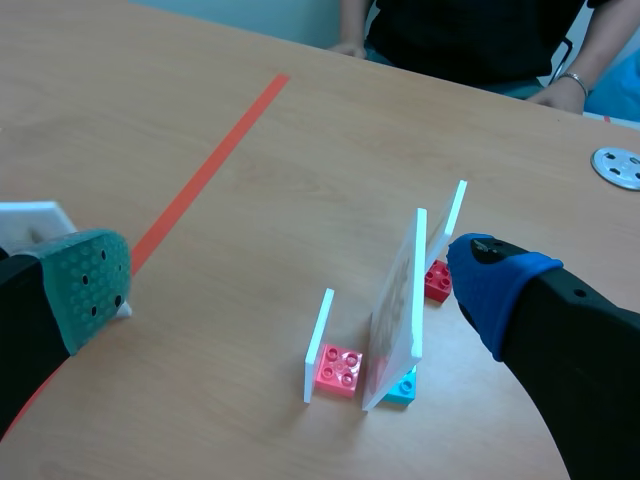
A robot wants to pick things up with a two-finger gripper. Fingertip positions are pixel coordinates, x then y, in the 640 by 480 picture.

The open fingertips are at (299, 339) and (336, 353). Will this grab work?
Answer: Yes

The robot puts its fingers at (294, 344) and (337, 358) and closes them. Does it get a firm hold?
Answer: Yes

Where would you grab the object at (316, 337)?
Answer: [[299, 336], [338, 346]]

